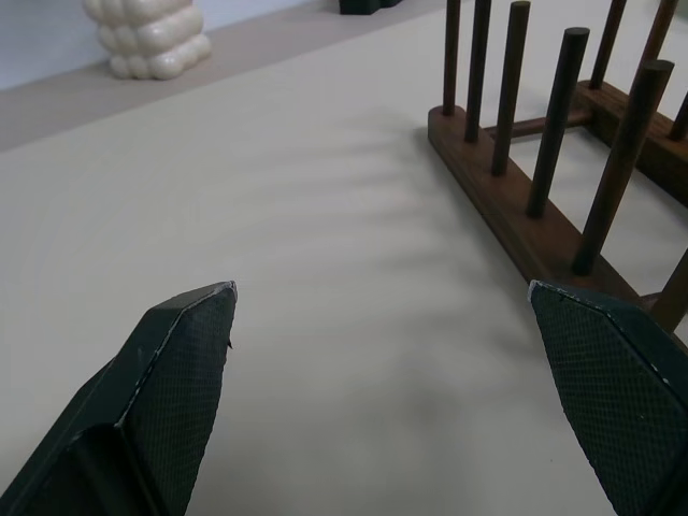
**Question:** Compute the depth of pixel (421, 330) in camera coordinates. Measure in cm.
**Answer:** 16.2 cm

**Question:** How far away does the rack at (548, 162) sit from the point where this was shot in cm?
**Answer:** 16.5 cm

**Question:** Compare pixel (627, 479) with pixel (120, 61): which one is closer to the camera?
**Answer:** Pixel (627, 479)

